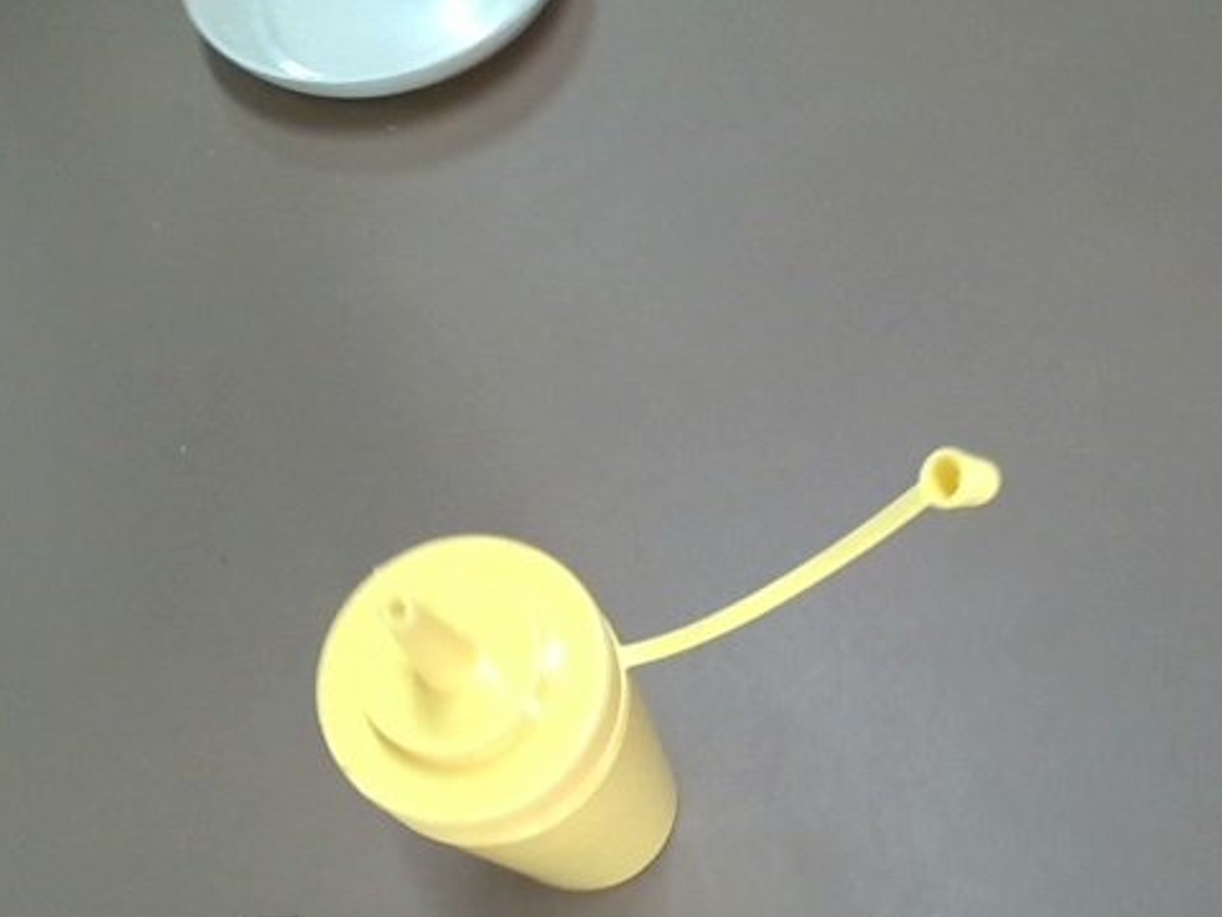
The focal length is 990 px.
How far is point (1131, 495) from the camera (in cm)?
37.1
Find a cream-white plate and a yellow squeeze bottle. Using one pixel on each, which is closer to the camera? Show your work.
Cream-white plate: at (314, 34), depth ≈ 49.4 cm
Yellow squeeze bottle: at (484, 714), depth ≈ 18.4 cm
Depths: 18.4 < 49.4
Closer to the camera: yellow squeeze bottle
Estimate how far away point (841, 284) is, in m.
0.416
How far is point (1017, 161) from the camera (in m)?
0.431
